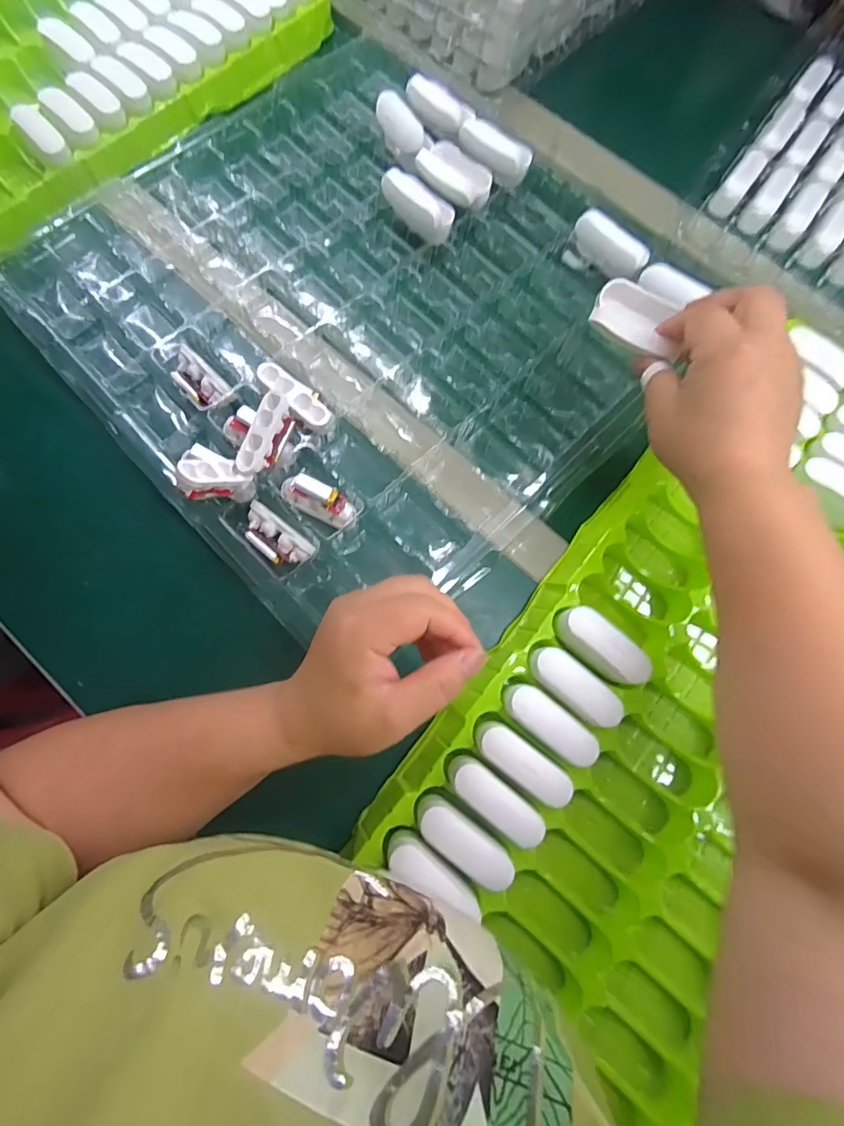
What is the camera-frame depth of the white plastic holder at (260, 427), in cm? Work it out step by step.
Opposite edges: (282, 395), (247, 474)
True size parallel to the image plane ≈ 6.3 cm
Apparent size = sqrt((282 - 247)^2 + (474 - 395)^2) = 86 px
Focal length ≈ 510 px
Distance from the camera = focal length * true size / apparent size = 510 * 6.3 / 86 = 37.4 cm
